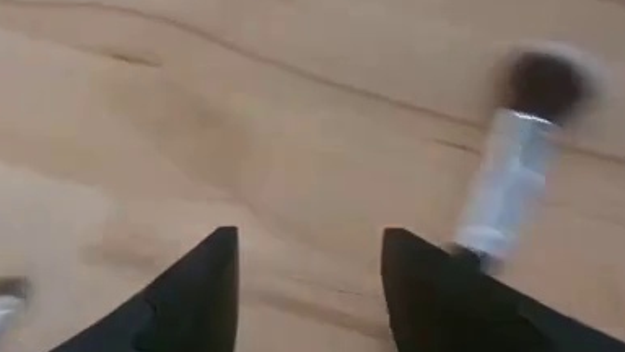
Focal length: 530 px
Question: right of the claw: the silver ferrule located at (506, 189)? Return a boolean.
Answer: true

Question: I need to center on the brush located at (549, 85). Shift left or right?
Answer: It's right for the brush located at (549, 85).

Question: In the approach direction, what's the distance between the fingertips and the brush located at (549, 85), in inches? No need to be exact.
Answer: Close to 3 in.

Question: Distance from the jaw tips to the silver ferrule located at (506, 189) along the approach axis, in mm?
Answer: Approximately 55 mm.

